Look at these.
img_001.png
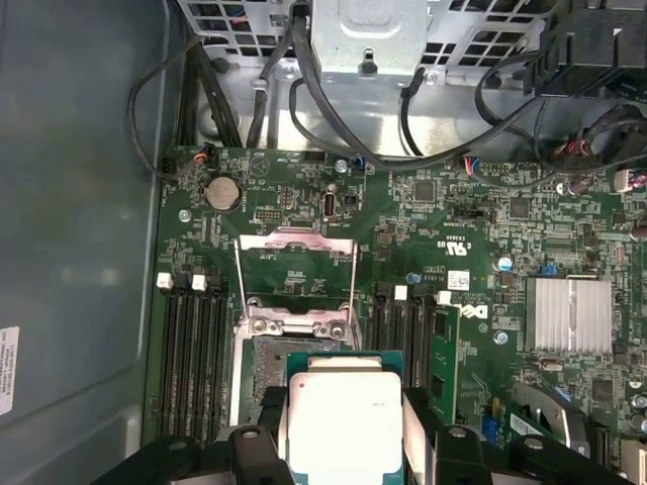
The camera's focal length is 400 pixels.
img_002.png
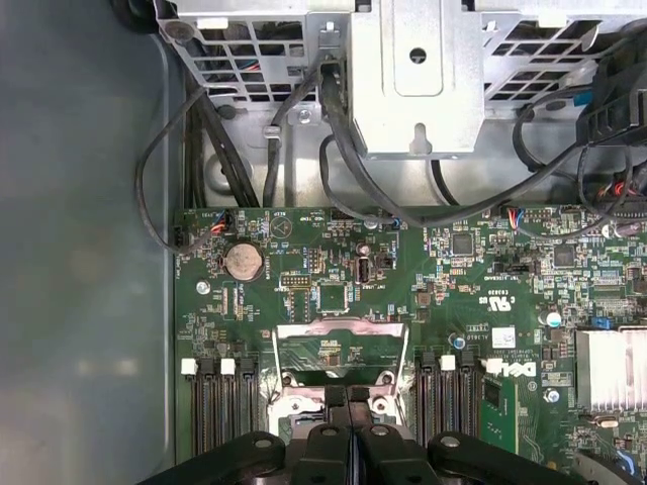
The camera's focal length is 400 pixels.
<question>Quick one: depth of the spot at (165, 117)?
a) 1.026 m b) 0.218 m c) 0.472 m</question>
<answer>b)</answer>
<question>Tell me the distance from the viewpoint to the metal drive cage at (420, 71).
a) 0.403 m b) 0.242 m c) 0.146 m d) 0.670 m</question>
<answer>c)</answer>
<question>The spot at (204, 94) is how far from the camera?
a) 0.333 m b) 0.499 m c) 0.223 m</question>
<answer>c)</answer>
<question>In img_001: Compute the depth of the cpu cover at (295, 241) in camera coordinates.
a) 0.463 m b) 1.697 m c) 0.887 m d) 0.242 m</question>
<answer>d)</answer>
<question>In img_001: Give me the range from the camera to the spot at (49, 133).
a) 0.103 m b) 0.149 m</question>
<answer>b)</answer>
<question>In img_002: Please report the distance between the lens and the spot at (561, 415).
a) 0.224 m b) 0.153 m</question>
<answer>a)</answer>
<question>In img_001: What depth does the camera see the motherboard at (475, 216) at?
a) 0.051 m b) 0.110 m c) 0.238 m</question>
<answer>c)</answer>
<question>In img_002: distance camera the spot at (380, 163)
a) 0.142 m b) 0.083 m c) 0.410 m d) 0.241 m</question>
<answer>d)</answer>
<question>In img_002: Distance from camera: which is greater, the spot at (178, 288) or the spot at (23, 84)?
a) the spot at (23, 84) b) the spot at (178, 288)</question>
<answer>b)</answer>
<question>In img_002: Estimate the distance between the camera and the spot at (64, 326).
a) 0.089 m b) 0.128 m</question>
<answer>b)</answer>
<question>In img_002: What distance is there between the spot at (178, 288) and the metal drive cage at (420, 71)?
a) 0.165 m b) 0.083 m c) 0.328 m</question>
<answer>a)</answer>
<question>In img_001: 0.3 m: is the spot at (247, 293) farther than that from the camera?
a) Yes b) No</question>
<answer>b)</answer>
